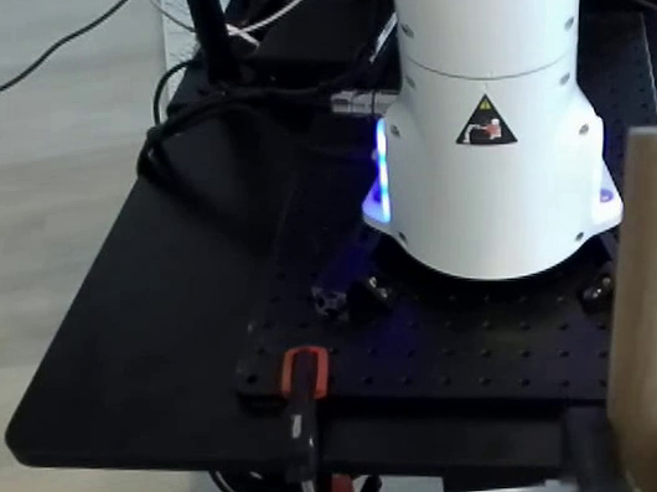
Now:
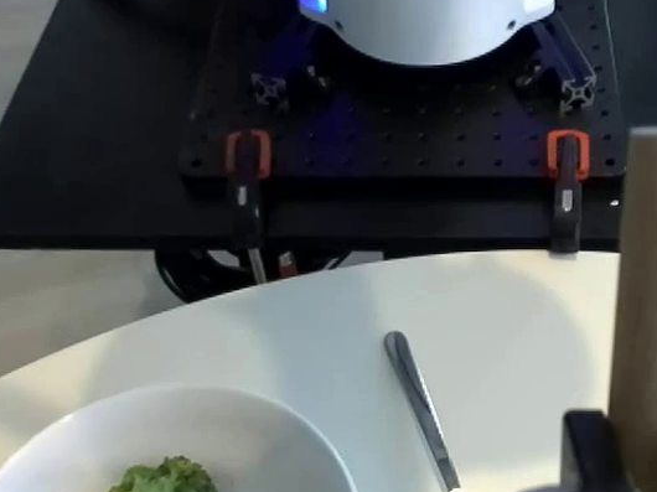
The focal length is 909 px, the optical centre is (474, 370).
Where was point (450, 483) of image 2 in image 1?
out of view
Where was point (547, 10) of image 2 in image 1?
[615, 220]
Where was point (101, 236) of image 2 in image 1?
[149, 457]
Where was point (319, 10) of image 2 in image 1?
[382, 220]
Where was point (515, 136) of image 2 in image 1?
[583, 354]
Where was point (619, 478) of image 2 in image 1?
on the gripper
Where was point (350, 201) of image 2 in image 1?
[409, 422]
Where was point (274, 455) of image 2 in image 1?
out of view
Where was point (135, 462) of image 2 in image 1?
out of view
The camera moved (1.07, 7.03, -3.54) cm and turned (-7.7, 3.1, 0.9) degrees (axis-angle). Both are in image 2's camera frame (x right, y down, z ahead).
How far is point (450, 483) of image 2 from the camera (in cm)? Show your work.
Same point in image 1: out of view, so can't triangulate
Depth ~ 46.6 cm
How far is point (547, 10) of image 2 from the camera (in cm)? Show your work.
Same point in image 1: (615, 220)
Lens distortion: small
Corrected for the turn = (615, 220) rotated by (7.7, -3.1, -0.9) degrees = (565, 90)
Shift in y = 90 - 10 = 80 px
Pixels from centre = 90 - 370 = -280 px
Depth = (focal length * move down - pixels from centre * move ahead) / shift = (909 * 7.03 - (-280) * (-3.54)) / 80 = (6390.27 - 991.2) / 80 = 5399.07 / 80 = 67.5 cm
